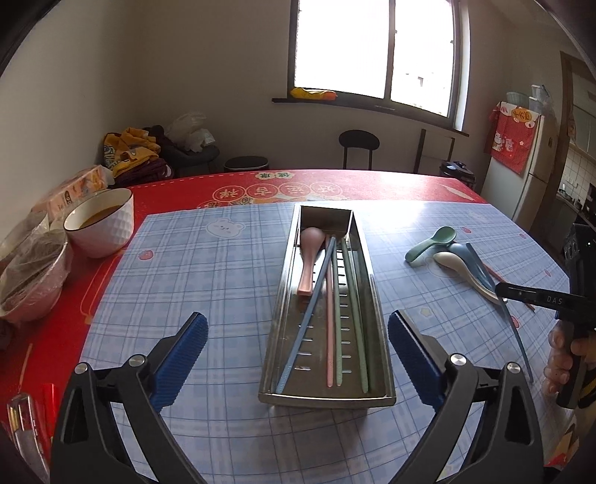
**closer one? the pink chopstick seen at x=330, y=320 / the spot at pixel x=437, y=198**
pink chopstick seen at x=330, y=320

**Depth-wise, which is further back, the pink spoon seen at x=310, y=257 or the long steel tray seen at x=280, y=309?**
pink spoon

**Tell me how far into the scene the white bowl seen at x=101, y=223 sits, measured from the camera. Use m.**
0.244

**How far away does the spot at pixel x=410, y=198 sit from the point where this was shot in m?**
0.506

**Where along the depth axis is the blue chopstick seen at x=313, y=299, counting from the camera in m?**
0.243

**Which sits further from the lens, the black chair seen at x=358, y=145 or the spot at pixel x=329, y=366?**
black chair seen at x=358, y=145

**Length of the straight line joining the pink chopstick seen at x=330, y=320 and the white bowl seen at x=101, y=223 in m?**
0.339

